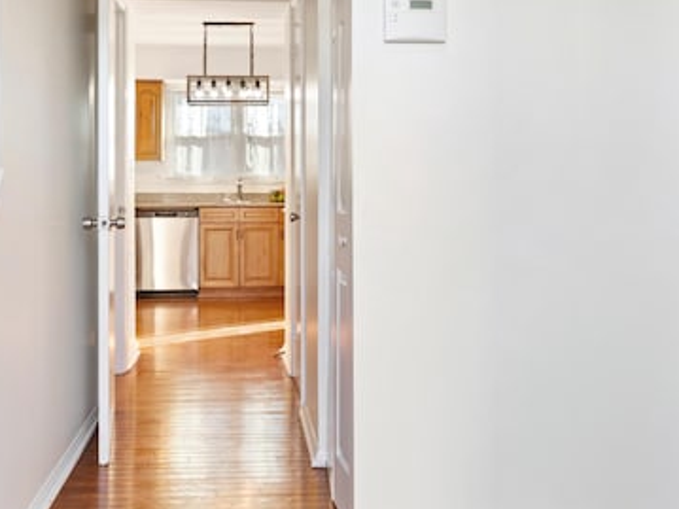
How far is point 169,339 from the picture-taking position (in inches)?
214

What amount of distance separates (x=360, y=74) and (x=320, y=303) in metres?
1.08

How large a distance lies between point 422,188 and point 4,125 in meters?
1.20

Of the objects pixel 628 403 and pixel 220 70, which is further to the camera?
pixel 220 70

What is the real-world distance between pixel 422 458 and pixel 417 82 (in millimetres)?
1051

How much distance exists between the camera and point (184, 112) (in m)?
8.04

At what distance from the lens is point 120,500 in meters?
2.66

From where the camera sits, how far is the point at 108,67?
297 centimetres

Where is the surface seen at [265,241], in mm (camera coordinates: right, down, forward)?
(-734, -136, 7444)

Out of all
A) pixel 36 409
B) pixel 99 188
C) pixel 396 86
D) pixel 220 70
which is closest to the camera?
pixel 396 86

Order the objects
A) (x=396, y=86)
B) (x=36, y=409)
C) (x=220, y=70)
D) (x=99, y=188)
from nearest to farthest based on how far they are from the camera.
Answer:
(x=396, y=86), (x=36, y=409), (x=99, y=188), (x=220, y=70)

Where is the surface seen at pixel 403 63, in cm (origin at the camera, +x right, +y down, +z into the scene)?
(18, -53, 209)

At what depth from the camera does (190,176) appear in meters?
8.06

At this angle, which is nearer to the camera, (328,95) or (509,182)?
(509,182)

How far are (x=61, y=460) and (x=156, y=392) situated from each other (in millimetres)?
1176

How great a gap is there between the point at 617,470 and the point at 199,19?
17.4 ft

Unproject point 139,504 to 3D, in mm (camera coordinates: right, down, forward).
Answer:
(-694, 858, 2630)

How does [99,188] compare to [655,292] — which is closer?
[655,292]

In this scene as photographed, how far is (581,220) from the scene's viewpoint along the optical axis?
2.21 meters

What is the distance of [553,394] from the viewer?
222 cm

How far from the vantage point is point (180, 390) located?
408cm

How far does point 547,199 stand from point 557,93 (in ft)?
0.99

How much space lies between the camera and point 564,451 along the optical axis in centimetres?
223
